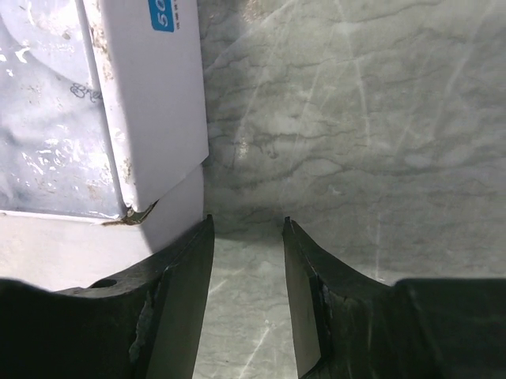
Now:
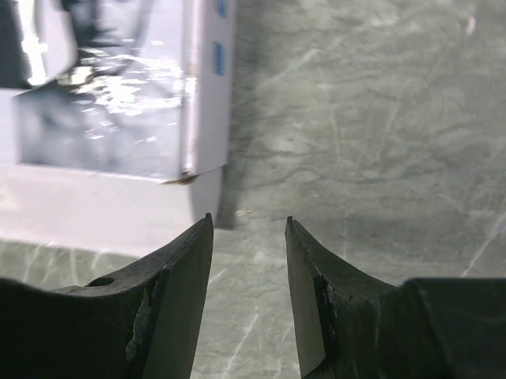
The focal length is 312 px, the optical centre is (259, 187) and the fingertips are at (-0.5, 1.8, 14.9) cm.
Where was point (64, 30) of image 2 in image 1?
out of view
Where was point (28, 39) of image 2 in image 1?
out of view
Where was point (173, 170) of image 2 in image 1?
[112, 206]
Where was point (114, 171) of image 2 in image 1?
[31, 209]
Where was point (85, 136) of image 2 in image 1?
out of view
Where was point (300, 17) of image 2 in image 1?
out of view
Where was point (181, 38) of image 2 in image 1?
out of view
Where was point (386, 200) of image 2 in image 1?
[437, 196]
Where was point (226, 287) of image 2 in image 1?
[228, 300]
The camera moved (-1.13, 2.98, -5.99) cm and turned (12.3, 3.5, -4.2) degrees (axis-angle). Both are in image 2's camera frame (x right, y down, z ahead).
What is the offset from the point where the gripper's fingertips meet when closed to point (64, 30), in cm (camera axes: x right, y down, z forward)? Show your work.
In image 1: out of view, so can't triangulate
Depth by eye ≈ 14.4 cm
Right of the camera ≈ -9.1 cm
Down from the camera ≈ -7.4 cm
From the fingertips = (right, down, depth) − fingertips = (-9.1, -7.4, 14.4) − (-0.5, 1.8, 14.9) = (-8.6, -9.2, -0.5) cm
Would closing now pinch that exact spot? no
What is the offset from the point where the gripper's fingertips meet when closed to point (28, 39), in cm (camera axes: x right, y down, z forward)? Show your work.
In image 1: out of view, so can't triangulate
Depth by eye ≈ 14.7 cm
Right of the camera ≈ -11.0 cm
Down from the camera ≈ -7.1 cm
From the fingertips = (right, down, depth) − fingertips = (-11.0, -7.1, 14.7) − (-0.5, 1.8, 14.9) = (-10.5, -8.9, -0.2) cm
Would closing now pinch that exact spot? no
